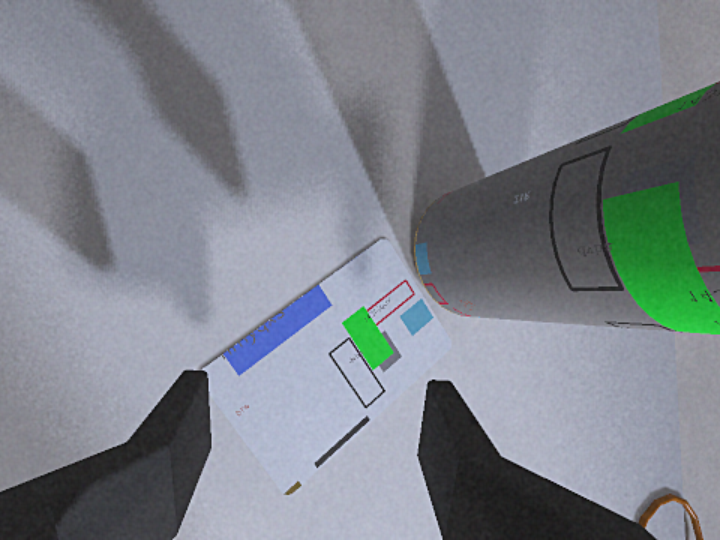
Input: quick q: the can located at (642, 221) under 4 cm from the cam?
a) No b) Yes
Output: a
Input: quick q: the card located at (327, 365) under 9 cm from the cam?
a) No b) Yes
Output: a
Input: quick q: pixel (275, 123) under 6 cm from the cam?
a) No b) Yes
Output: a
